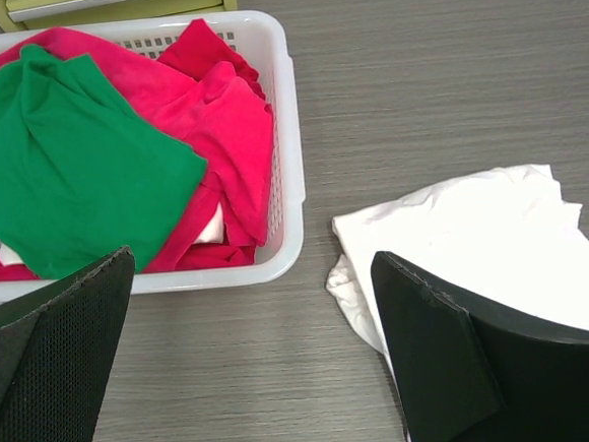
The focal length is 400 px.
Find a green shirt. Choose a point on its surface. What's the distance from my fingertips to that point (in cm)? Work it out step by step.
Where the fingertips would meet: pixel (255, 257), depth ≈ 14.9 cm
Green shirt: pixel (77, 180), depth ≈ 32.7 cm
Ahead = object depth − fingertip depth = 32.7 − 14.9 = 17.8 cm
Right of the fingertips ≈ -15.1 cm
Down from the fingertips ≈ -4.1 cm
Straight-line distance = √(ahead² + right² + down²) = √(17.8² + (-15.1)² + (-4.1)²) = 23.7 cm
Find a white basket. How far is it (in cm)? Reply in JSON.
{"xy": [251, 33], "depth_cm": 38.7}
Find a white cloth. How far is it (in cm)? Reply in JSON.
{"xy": [210, 234], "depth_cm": 35.4}
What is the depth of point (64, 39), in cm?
37.5
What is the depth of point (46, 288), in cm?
10.4
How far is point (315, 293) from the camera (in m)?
0.383
